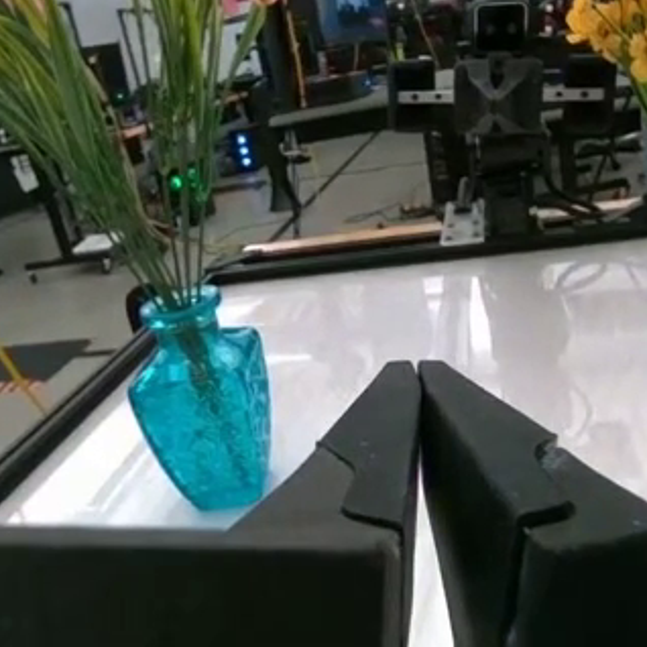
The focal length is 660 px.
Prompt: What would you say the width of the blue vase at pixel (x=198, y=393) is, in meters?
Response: approximately 0.078 m

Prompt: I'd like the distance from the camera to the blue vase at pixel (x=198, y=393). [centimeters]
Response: approximately 37.5 cm

